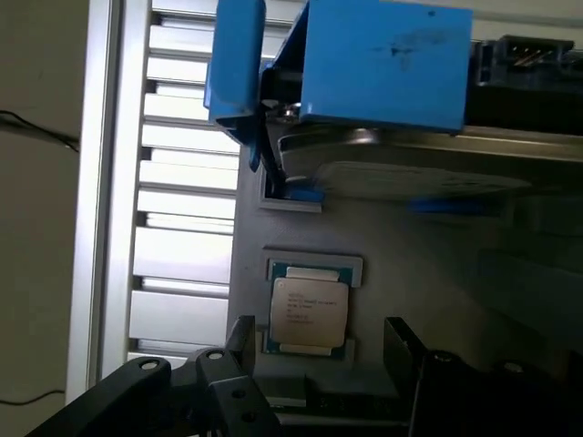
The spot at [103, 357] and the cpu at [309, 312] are one hundred thirty millimetres apart.
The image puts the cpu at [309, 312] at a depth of one hundred ninety-four millimetres.
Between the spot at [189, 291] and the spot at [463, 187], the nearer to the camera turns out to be the spot at [463, 187].
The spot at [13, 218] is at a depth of one thousand forty-nine millimetres.
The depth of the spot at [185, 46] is two hundred seven millimetres.
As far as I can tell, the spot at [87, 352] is two hundred fourteen millimetres from the camera.
